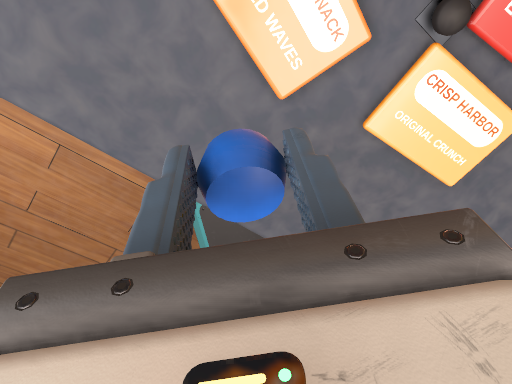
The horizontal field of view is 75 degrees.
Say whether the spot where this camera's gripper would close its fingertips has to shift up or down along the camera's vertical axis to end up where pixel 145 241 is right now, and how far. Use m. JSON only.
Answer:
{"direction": "down", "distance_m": 0.033}

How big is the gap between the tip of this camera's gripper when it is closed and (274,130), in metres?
0.343

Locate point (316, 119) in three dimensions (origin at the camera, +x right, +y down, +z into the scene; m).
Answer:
(0.089, -0.106, 0.492)

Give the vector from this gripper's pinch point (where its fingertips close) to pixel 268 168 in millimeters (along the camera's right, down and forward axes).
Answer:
(14, 8, -18)

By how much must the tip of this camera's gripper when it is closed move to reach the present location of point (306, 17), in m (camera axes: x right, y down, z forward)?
(0.069, -0.191, 0.240)

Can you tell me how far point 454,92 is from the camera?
46.9 cm

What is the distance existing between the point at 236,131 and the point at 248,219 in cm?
4.3

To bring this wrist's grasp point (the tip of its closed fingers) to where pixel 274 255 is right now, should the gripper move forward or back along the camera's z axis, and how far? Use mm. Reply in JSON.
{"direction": "back", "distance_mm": 89}

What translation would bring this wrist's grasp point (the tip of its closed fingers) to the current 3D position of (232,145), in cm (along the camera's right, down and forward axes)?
(-0.2, -0.2, -1.6)

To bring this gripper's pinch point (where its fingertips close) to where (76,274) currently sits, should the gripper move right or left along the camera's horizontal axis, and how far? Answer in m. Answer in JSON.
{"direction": "left", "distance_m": 0.033}

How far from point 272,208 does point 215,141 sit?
0.041 metres

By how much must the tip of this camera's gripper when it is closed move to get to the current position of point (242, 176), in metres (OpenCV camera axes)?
(0.002, 0.011, -0.020)

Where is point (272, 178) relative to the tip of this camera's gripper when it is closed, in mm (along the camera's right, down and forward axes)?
(15, 12, -16)

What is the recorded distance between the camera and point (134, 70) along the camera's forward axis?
1.424 ft

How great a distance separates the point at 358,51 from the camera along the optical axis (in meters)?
0.443

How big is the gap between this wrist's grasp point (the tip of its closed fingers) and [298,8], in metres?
0.312

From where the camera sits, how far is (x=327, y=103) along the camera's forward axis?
18.87 inches

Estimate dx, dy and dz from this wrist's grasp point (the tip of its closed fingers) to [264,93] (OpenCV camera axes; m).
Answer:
(0.020, -0.118, 0.302)

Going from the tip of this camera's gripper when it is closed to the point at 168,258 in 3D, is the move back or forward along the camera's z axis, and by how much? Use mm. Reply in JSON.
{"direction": "back", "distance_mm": 85}

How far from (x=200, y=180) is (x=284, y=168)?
3.9cm
